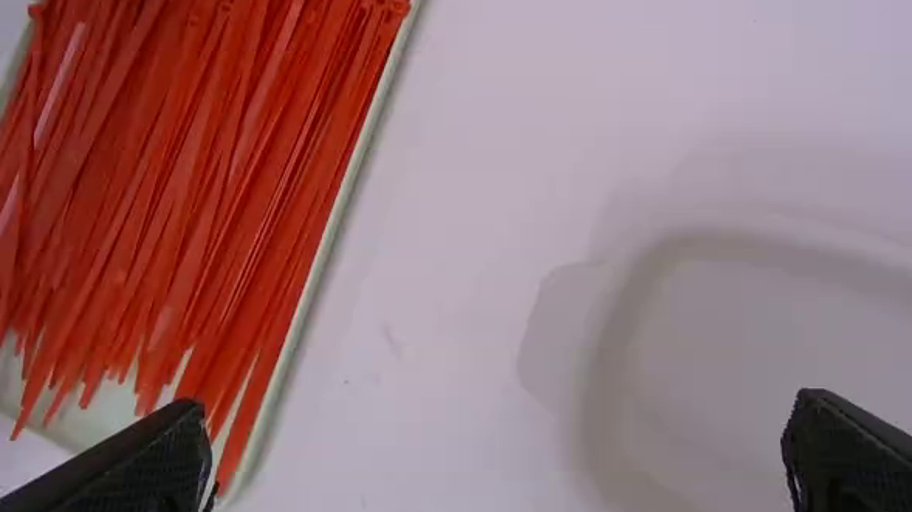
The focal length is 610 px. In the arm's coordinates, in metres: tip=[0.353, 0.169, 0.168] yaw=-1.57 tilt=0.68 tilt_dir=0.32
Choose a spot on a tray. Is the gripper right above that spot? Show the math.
Tray: pixel (73, 430)
Where the gripper would land: (598, 361)
Gap right in the picture ≈ -0.307 m
Gap up in the picture ≈ -0.047 m
Picture right, in the arm's axes = (cos(yaw), sin(yaw)) = (cos(-1.57), sin(-1.57)) = (0.001, -1.000)
Picture up, in the arm's axes = (-sin(yaw), cos(yaw)) = (1.000, 0.001)
Move = gap right * picture right + gap up * picture up = -0.307 * (0.001, -1.000) + (-0.047) * (1.000, 0.001) = (-0.047, 0.307) m
Target = tip + move = (0.353, 0.169) + (-0.047, 0.307) = (0.306, 0.476) m
Length of the move = sqrt((-0.047)^2 + 0.307^2) = 0.311 m
Lined up (within 0.02 m)? 0.311 >= 0.02, so no
